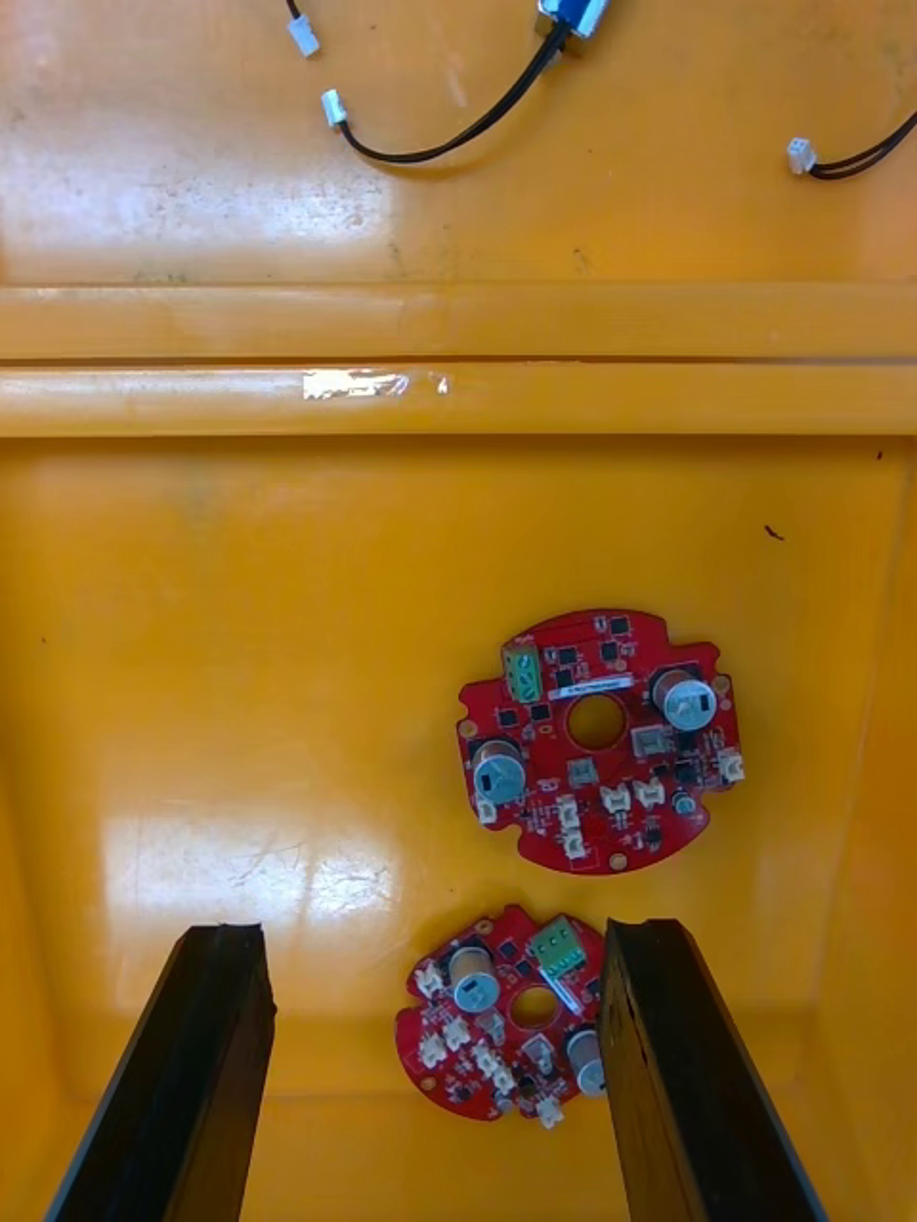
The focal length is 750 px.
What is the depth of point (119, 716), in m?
0.256
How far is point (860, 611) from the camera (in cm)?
24.5
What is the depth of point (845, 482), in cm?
23.3
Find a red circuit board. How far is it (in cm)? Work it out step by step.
Position in the image: (568, 808)
Endpoints: (464, 762), (736, 723)
Apparent size = √((736 − 464)² + (762 − 723)²) = 275 px
Actual size ≈ 9.1 cm
Distance = focal length × actual size / apparent size = 750 × 9.1 / 275 = 24.8 cm
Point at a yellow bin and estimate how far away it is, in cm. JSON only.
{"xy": [266, 464], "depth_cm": 23.1}
